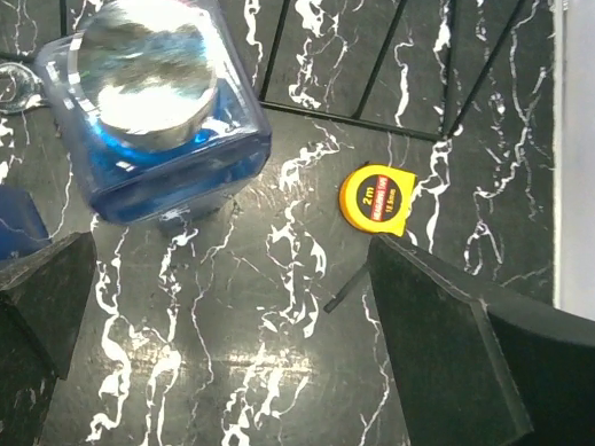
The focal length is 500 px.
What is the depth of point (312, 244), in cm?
42.4
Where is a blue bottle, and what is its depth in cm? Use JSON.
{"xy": [149, 95], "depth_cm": 11.3}
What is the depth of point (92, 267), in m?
0.148
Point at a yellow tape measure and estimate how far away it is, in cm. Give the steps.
Location: (376, 188)
Edges: (339, 192), (410, 204)
Apparent size = √((410 - 339)² + (204 - 192)²) = 72 px
Real size ≈ 6.0 cm
Distance = focal length × real size / apparent size = 500 × 6.0 / 72 = 41.7 cm
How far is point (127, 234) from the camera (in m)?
0.411
